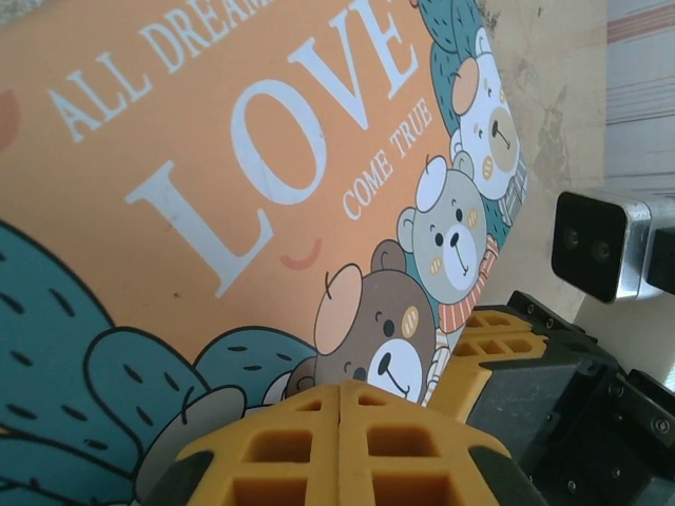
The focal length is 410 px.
how far past the spot at pixel (122, 185) is the spot at pixel (396, 84), depth-wise
Approx. 0.046 metres.
Guess how far the spot at pixel (232, 202) is from the lens.
Approx. 0.078 metres.
Which of these is closer to the viewer: the spot at pixel (442, 317) or the spot at pixel (596, 332)?
The spot at pixel (442, 317).
From the camera, how far is the spot at pixel (314, 22)?
Approx. 0.090 metres.
